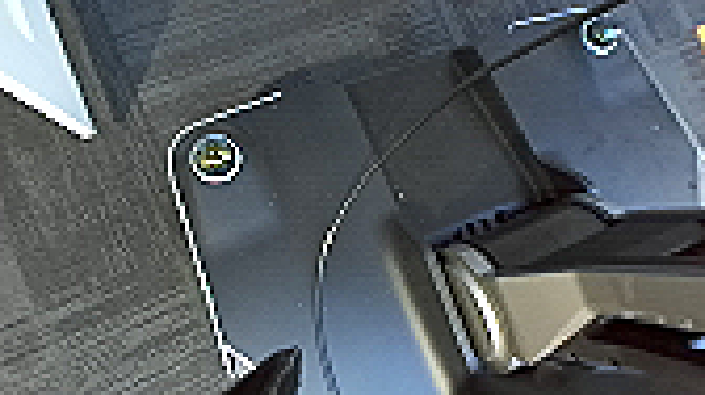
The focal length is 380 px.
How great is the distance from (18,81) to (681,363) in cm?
64.8

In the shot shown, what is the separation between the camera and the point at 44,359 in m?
0.60

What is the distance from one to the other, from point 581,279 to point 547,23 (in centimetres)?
44.5

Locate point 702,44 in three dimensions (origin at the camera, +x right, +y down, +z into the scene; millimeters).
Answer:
(879, -405, 924)

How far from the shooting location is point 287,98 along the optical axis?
455 mm

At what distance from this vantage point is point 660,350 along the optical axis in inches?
8.61

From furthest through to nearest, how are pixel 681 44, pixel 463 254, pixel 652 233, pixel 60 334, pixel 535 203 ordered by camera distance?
pixel 681 44, pixel 60 334, pixel 535 203, pixel 463 254, pixel 652 233

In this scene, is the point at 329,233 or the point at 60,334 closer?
the point at 329,233

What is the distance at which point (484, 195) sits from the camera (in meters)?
0.47

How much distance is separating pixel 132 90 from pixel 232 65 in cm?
18.6

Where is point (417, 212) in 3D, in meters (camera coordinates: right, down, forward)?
(0.085, 0.005, 0.459)

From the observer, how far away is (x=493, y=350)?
0.34 meters

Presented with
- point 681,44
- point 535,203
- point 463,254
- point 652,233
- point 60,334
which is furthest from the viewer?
point 681,44

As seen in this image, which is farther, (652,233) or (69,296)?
(69,296)

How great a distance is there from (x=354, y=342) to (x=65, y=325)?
52.7 centimetres

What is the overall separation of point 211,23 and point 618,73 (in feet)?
2.27

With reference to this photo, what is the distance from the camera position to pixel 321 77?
744 millimetres

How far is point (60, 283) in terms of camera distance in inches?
24.55

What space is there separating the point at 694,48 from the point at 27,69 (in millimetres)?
1348

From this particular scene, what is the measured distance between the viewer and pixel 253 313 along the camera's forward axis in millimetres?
389

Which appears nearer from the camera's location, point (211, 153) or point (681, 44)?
point (211, 153)

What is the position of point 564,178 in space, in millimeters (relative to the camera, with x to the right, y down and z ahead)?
(255, -35, 441)

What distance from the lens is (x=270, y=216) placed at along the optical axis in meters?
0.41
